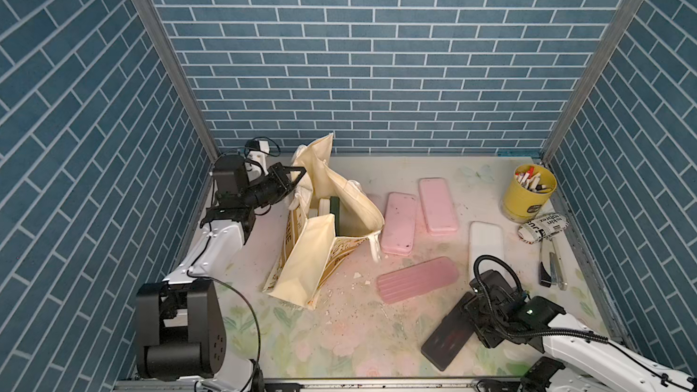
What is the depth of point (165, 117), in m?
0.978
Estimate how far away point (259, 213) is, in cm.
76.8
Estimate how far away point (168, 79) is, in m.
0.994
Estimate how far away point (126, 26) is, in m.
0.818
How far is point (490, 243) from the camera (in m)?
0.998
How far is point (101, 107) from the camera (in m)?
0.740
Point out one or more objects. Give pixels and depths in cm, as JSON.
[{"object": "rounded pink pouch", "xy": [418, 278], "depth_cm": 95.0}, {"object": "yellow pen cup", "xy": [530, 186], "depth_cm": 101.5}]
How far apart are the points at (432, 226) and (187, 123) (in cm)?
82.8
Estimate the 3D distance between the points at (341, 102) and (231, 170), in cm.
53.4
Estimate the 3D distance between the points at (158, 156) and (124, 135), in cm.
13.6
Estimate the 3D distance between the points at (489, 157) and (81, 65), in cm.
114.8
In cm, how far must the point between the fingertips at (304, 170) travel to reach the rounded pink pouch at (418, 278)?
42.4
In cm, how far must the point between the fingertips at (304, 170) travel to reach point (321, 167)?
4.3
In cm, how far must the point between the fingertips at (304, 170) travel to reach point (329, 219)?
17.4
